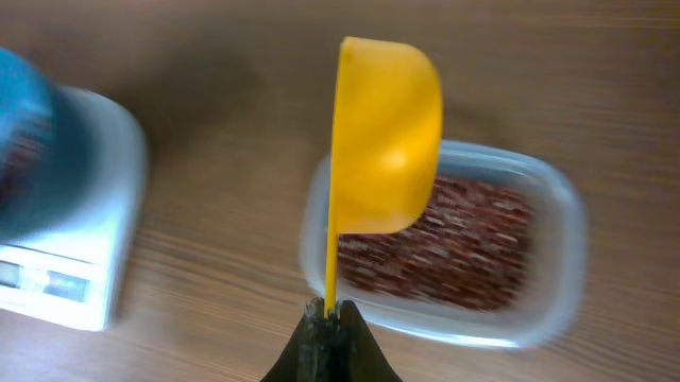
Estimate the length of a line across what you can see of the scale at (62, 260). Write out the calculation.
Actual size ~ 22.2 cm
Opposite edges: (48, 321), (100, 95)
Size in pixels = sqrt((100 - 48)**2 + (321 - 95)**2) = 232 px
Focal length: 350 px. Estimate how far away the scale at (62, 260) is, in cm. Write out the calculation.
Depth = focal length * actual size / size in pixels = 350 * 22.2 / 232 = 33.5 cm
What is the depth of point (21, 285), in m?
0.332
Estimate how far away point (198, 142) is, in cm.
34.4
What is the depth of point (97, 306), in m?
0.313
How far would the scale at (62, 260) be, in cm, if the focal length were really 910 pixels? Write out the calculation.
Depth = focal length * actual size / size in pixels = 910 * 22.2 / 232 = 87.1 cm
